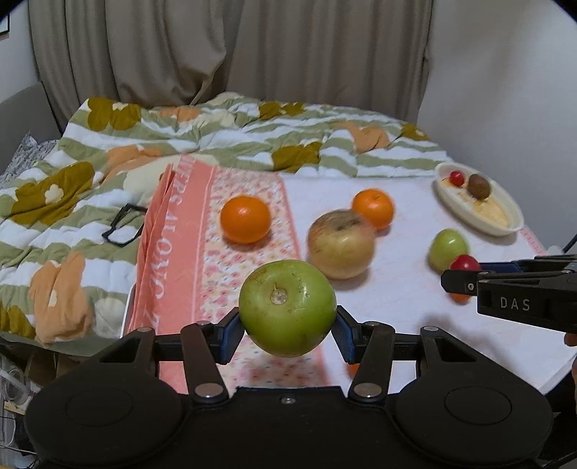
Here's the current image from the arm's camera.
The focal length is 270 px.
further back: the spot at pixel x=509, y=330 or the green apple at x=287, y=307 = The spot at pixel x=509, y=330.
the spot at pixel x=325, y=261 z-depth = 25.4 cm.
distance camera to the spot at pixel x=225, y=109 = 106.0 cm.
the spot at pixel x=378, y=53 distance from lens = 115.1 cm.
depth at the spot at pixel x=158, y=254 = 28.1 cm.
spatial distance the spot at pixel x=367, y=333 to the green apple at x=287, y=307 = 3.7 cm.
